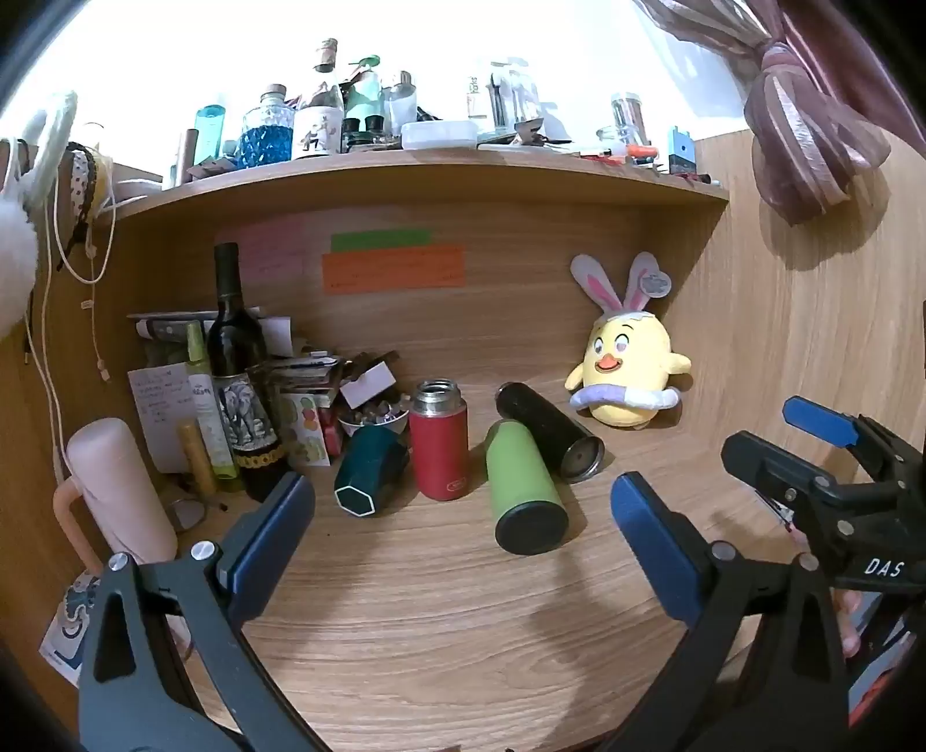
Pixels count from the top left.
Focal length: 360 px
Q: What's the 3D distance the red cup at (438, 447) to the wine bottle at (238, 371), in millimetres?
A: ~221 millimetres
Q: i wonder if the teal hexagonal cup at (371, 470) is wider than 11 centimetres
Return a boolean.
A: false
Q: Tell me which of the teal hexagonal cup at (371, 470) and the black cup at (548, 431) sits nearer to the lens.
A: the teal hexagonal cup
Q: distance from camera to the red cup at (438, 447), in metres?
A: ~0.349 metres
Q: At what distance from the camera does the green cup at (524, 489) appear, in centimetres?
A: ~29.3 centimetres
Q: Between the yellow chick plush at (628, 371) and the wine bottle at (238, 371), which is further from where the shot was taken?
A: the yellow chick plush
